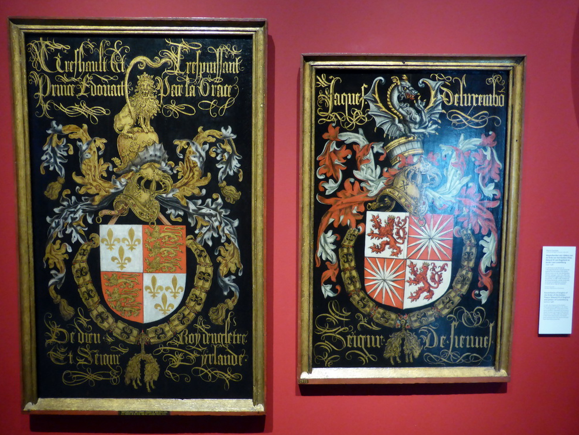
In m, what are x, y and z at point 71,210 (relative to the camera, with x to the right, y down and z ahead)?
(-0.77, -0.02, 1.34)

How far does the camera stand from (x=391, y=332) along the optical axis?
1.40 meters

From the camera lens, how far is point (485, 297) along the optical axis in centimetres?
141

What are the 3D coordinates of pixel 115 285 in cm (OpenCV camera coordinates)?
(-62, 24, 136)

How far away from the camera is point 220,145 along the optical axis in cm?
134

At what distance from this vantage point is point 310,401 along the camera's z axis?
4.69ft

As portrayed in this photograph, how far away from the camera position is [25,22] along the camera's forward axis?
129 centimetres

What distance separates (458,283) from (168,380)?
1.12 m

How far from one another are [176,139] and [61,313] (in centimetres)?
75

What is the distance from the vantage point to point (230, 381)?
1392 millimetres

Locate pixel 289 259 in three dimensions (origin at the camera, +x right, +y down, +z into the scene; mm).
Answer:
(-1, 154, 1399)

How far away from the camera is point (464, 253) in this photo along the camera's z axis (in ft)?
4.58

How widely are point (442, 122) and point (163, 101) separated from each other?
981 mm

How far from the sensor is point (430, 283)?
4.57 ft

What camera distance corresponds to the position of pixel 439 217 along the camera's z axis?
4.53 ft

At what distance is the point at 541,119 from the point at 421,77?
479mm

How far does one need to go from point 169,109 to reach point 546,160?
1369 millimetres

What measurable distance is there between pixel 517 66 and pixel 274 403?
149 cm
